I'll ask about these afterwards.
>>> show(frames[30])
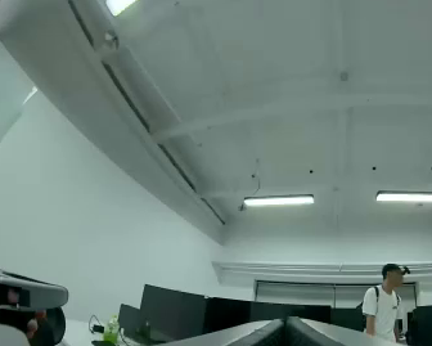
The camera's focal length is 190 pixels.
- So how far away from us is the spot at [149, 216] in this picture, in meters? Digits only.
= 3.11
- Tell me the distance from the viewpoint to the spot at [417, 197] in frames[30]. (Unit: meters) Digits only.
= 1.83
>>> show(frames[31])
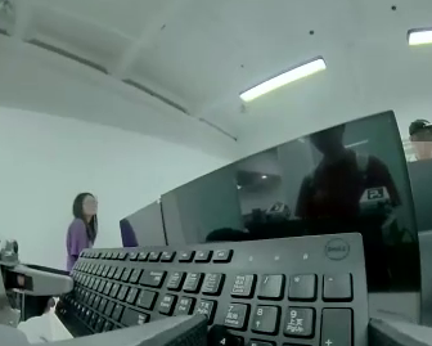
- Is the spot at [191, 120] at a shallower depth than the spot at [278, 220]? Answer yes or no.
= No.
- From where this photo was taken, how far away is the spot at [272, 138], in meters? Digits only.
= 4.03
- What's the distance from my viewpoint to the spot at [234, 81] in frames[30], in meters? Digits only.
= 2.52
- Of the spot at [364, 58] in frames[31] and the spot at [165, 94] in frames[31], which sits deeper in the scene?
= spot at [165, 94] in frames[31]
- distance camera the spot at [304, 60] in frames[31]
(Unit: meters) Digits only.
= 2.58
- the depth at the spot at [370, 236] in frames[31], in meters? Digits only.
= 0.21
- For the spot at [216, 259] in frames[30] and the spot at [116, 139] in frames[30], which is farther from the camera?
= spot at [216, 259] in frames[30]
